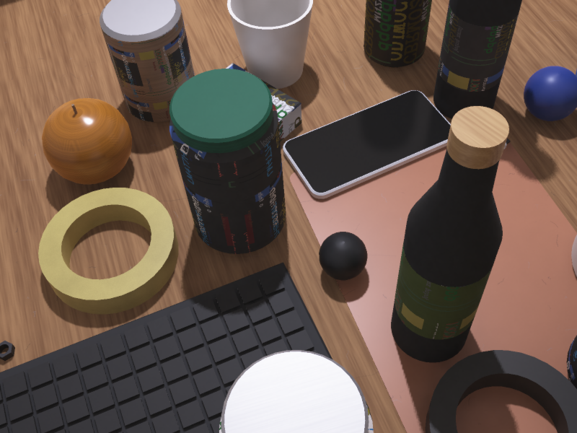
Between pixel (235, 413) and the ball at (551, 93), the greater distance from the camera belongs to the ball at (551, 93).
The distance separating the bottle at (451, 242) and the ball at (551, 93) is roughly 29.5 cm.
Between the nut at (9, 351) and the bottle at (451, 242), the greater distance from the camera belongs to the nut.
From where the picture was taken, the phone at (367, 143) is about 66.3 cm away.
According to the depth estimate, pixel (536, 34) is 75.5 cm from the camera.
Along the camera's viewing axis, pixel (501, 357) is 51.4 cm out.
